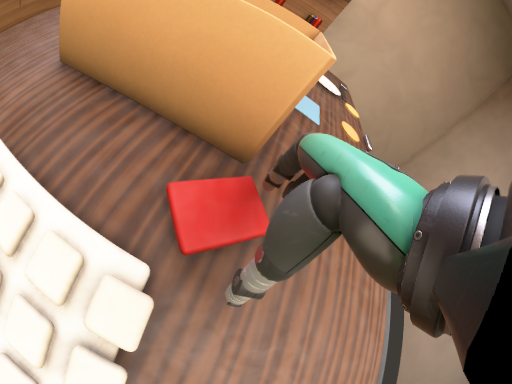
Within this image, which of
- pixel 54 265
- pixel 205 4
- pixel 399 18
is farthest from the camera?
pixel 399 18

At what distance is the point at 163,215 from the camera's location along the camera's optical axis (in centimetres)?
20.9

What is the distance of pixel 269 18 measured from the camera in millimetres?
142

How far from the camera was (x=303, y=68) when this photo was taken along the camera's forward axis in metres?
0.17

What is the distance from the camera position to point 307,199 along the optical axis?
96mm

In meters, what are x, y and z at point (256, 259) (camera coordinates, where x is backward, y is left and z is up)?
(-0.129, 0.000, -0.045)

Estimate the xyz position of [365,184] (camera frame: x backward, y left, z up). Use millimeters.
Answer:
(-76, -46, 3)

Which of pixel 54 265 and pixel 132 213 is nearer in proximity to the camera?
pixel 54 265

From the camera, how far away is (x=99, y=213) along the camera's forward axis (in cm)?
17.0

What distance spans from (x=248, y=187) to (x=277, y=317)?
0.17 metres

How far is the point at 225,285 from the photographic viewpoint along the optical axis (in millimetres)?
206

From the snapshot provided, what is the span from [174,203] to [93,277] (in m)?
0.12

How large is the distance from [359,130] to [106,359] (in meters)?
0.92

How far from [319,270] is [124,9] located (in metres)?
0.46

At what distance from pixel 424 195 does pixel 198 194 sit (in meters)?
0.21

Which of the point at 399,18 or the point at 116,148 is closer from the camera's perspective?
the point at 116,148

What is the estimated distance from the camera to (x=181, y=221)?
199 millimetres

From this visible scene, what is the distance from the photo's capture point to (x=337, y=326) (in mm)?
244

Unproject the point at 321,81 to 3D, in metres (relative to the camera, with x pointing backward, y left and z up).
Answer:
(-0.802, -0.304, 0.513)

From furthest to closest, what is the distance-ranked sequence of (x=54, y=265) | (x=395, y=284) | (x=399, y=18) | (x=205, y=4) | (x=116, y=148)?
(x=399, y=18), (x=116, y=148), (x=205, y=4), (x=54, y=265), (x=395, y=284)

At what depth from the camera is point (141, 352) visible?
126 mm

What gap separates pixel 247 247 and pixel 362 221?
188mm

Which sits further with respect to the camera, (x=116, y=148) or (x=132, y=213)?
(x=116, y=148)
